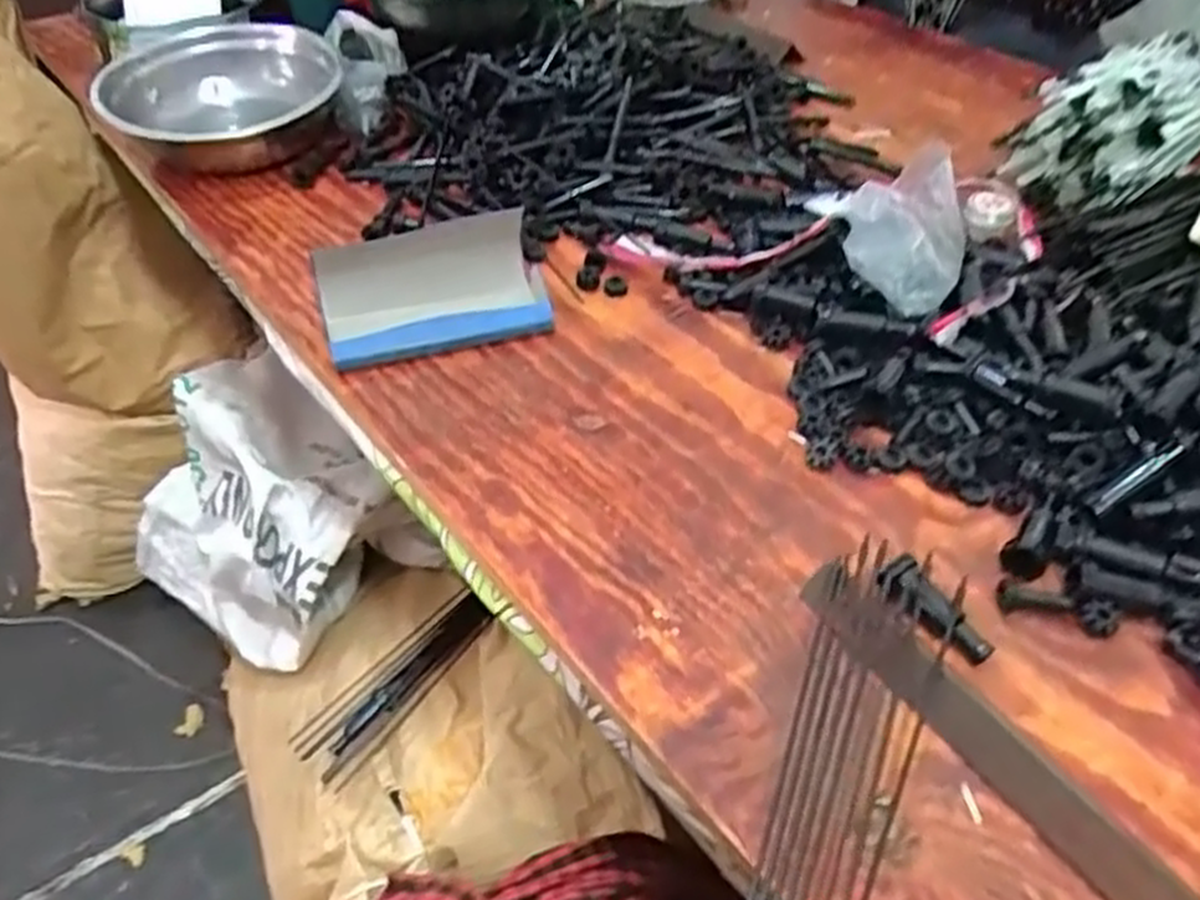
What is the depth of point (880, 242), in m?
0.623
